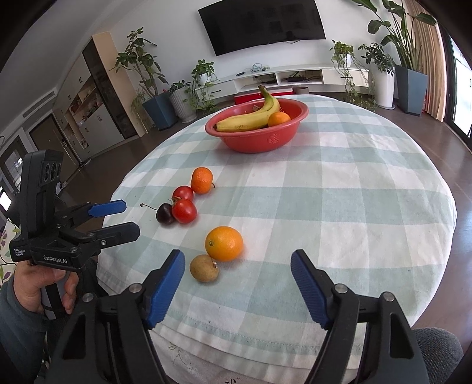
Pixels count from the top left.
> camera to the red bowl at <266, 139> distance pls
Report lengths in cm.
Around 26.1 centimetres.
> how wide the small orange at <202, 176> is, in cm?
Around 3.0 centimetres.
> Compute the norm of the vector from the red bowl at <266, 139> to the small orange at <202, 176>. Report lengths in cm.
Around 11.2 centimetres.
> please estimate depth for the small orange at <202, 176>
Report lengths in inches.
Around 9.7 inches.
